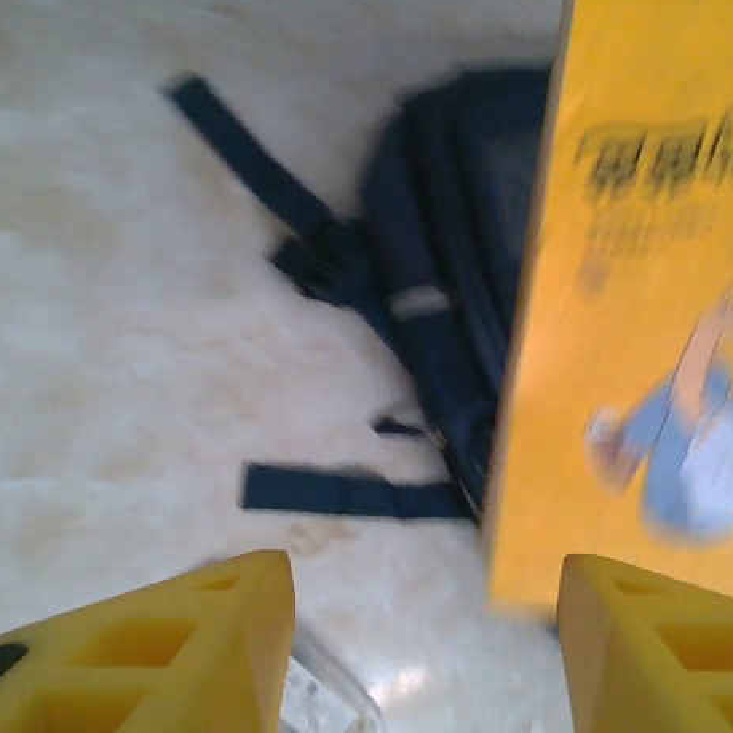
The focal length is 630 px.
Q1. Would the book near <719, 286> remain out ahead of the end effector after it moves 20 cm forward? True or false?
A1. false

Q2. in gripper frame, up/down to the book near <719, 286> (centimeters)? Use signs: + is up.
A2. +1.1

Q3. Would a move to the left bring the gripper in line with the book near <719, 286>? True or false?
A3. false

